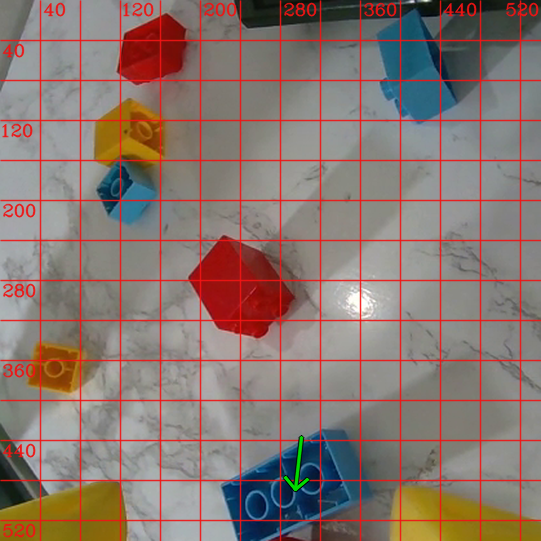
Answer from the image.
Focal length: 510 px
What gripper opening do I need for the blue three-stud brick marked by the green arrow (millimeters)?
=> About 32 mm.
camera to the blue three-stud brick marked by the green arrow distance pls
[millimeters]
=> About 217 mm.
